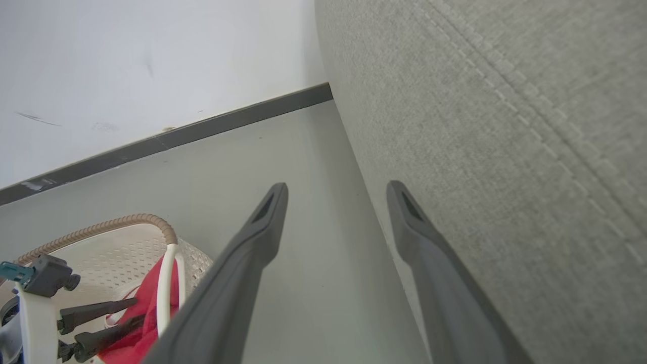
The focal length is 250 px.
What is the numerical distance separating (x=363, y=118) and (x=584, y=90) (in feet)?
0.442

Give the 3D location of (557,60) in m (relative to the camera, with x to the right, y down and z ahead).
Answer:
(0.072, -0.036, 0.074)

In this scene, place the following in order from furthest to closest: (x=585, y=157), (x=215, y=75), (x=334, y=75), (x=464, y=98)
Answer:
(x=215, y=75)
(x=334, y=75)
(x=464, y=98)
(x=585, y=157)

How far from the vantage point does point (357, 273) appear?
359 millimetres

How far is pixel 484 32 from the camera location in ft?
0.302

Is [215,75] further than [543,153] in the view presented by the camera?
Yes

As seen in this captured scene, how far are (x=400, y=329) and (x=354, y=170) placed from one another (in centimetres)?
25.0

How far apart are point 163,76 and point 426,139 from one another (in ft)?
1.522

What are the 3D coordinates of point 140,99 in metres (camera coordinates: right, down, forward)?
(-0.333, -0.142, 0.441)

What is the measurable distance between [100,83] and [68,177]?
307 millimetres

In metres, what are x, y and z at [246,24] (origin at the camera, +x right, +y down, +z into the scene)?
(-0.119, -0.235, 0.375)

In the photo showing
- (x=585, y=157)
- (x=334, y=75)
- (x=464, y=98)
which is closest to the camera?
(x=585, y=157)

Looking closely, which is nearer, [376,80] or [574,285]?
[574,285]

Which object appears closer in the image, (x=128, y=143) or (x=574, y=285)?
(x=574, y=285)

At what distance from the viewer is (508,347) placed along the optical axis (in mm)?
49

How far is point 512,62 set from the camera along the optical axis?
83 millimetres

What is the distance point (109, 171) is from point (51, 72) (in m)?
0.250

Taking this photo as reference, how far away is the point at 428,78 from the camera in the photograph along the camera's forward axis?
113mm

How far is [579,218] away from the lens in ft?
0.216

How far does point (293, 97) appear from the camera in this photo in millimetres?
513

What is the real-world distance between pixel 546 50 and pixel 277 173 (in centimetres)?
42.5

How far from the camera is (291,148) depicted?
0.495 meters

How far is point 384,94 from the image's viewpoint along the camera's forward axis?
5.87 inches
